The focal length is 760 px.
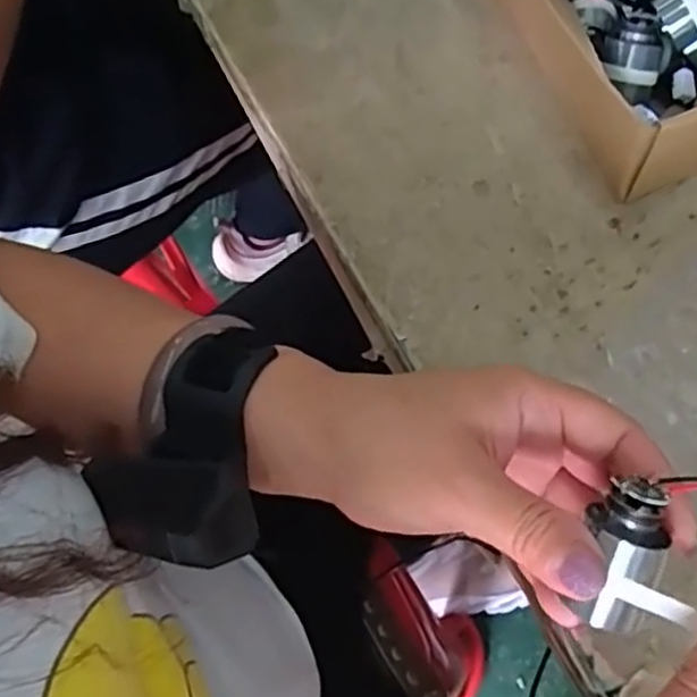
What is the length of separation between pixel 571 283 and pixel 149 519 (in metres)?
0.230

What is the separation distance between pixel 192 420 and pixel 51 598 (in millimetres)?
80

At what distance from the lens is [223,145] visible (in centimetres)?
68.0

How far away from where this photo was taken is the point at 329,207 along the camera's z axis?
40.6cm

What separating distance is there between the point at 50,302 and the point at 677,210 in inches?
12.16

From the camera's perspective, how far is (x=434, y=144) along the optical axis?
0.408 meters

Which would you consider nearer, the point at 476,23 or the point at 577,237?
the point at 577,237

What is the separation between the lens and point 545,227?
38.7 centimetres

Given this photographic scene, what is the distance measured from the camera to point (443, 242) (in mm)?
390

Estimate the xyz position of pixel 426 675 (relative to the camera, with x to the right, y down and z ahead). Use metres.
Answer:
(0.057, 0.224, 0.536)

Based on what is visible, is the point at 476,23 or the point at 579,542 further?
the point at 476,23

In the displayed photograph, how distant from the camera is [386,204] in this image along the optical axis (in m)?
0.400

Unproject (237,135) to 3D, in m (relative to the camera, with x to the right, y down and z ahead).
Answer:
(-0.097, -0.195, 0.686)

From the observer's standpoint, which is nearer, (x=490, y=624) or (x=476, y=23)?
(x=476, y=23)

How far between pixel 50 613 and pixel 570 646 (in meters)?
0.212

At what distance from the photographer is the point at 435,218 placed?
0.396 meters

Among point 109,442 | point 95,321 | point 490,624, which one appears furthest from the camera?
point 490,624

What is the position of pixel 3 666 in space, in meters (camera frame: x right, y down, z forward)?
(-0.088, 0.082, 0.214)

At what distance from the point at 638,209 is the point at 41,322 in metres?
0.293

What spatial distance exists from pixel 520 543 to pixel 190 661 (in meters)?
0.178

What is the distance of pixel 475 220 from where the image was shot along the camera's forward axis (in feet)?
1.283

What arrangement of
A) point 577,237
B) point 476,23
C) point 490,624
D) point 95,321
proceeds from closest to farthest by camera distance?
point 95,321, point 577,237, point 476,23, point 490,624

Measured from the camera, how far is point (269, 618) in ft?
1.322
